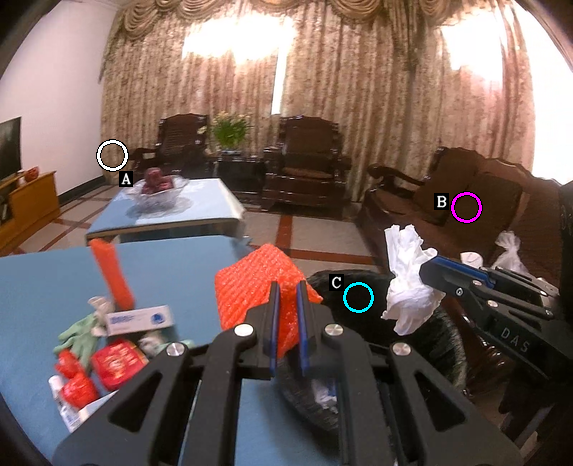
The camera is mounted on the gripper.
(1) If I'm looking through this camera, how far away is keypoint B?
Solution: 112.3 cm.
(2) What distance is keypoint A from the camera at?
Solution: 258.4 cm.
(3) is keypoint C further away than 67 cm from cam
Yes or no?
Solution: No.
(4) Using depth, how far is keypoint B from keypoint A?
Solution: 448.4 cm.
